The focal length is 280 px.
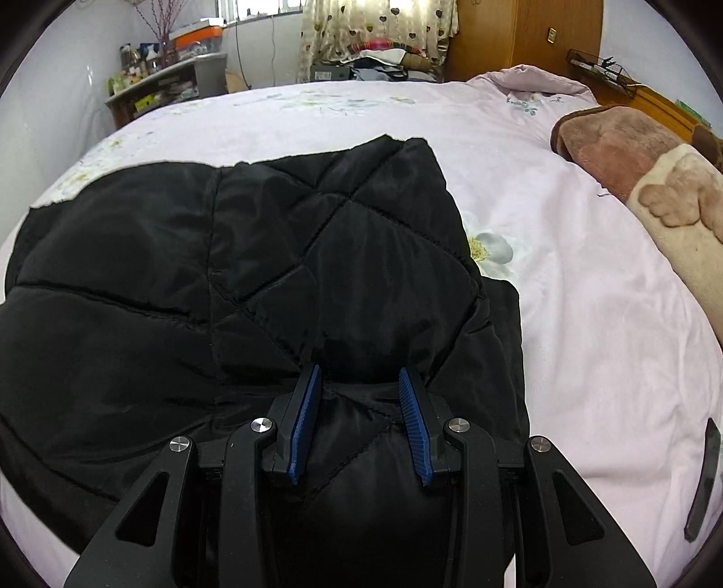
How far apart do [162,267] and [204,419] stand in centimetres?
7.2

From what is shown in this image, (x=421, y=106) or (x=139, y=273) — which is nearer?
(x=139, y=273)

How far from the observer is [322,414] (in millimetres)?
102

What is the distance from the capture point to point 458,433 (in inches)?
2.76

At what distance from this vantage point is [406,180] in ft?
0.425

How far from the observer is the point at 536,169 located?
0.338 meters

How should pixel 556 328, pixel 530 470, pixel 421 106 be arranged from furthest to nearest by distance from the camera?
pixel 421 106
pixel 556 328
pixel 530 470

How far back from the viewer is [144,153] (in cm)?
39.8

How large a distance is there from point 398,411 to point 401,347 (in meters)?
0.027

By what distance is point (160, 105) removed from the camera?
101.2cm

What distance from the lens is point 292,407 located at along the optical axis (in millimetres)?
85

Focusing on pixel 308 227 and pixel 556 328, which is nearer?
pixel 308 227

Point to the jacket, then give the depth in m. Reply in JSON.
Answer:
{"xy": [181, 272], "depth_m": 0.110}

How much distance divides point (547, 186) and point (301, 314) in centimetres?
38.2

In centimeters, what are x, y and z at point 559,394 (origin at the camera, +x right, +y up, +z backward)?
(12.9, -5.8, -13.9)

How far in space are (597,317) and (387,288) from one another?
203 millimetres

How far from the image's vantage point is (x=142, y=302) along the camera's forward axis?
10.1 cm

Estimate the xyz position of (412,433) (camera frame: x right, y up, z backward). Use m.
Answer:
(0.017, -0.042, -0.083)
